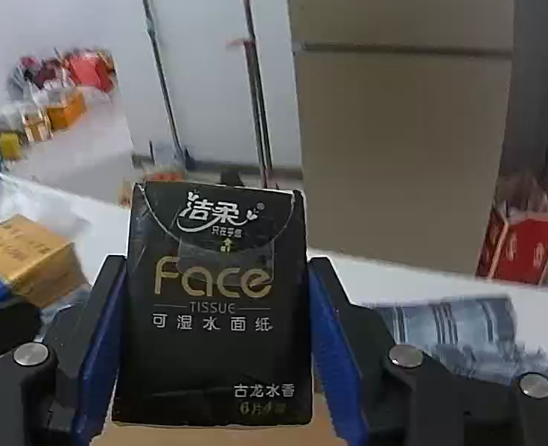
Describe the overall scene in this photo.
A robot gripper or hand-held gripper is in the foreground, above a white surface with a few items on it. A large brown panel and a pale wall stand behind, and a blurry pile of colorful items is at the upper left.
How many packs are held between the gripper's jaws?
There is one pack between the jaws.
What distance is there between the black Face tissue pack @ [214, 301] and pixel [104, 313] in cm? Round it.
Around 3 cm.
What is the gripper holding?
It is holding a black pack of Face tissues.
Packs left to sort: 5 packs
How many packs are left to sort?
There are 5 packs left to sort.
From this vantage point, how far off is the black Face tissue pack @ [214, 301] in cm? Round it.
Somewhere near 11 cm.
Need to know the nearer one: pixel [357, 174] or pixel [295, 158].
Looks like pixel [357, 174].
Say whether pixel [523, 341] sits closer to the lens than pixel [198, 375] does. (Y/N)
N
